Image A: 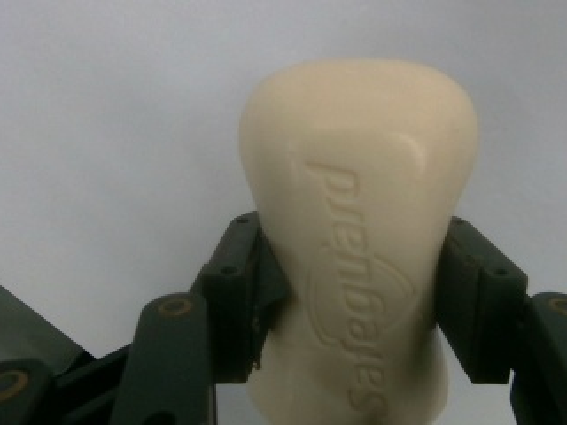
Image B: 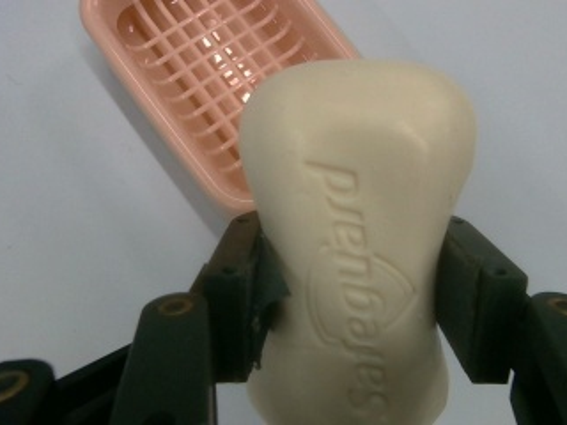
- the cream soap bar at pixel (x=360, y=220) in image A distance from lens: 7.8 centimetres
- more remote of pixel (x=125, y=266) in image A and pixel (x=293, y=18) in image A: Pixel (x=125, y=266) in image A
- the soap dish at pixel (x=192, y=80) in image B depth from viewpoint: 17.8 centimetres
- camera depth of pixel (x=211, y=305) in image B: 7.3 centimetres
